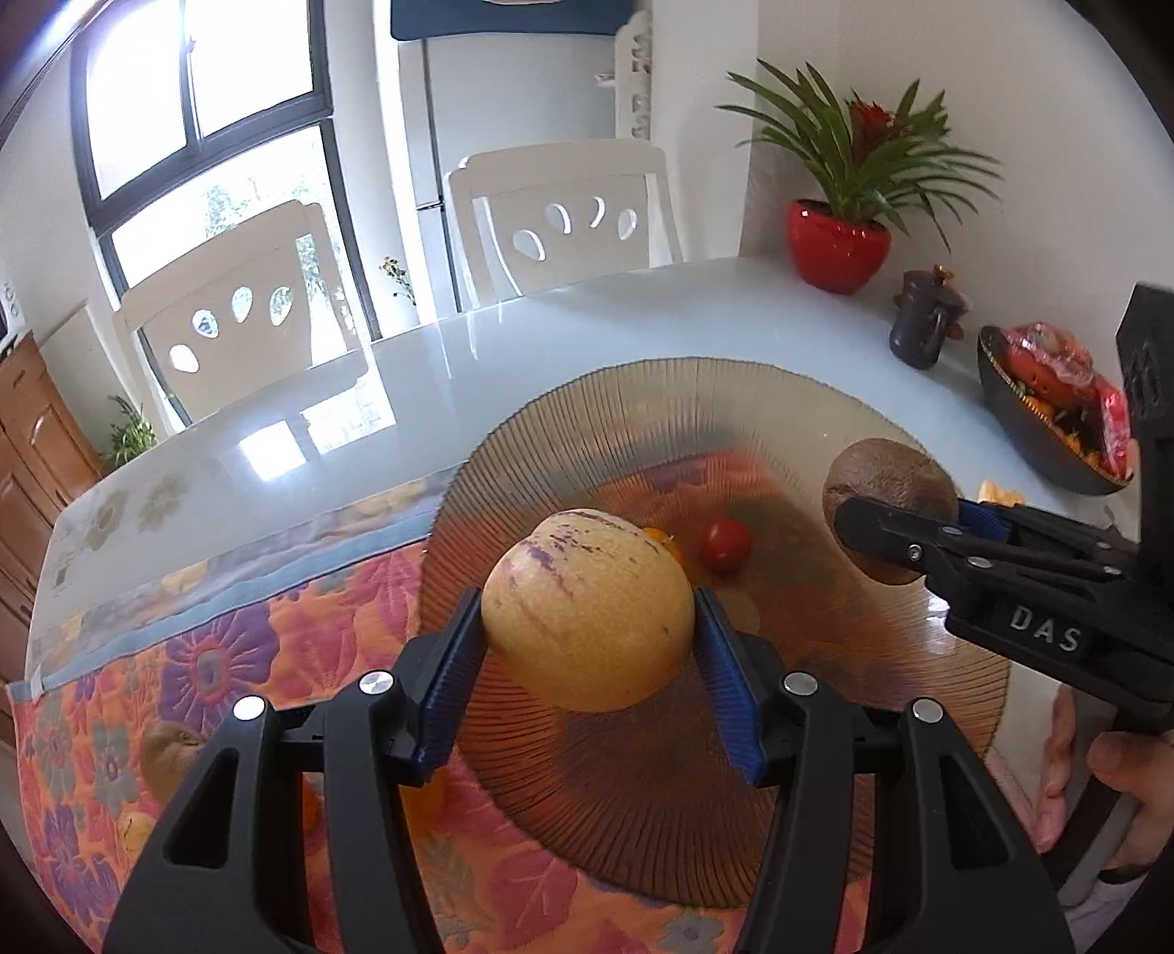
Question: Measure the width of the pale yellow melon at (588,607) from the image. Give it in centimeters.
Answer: About 4.8 cm

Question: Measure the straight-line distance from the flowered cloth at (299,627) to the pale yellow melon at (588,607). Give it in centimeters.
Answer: About 21.2 cm

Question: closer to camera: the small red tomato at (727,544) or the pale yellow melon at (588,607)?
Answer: The pale yellow melon

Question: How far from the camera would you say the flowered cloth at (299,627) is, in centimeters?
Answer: About 21.4 cm

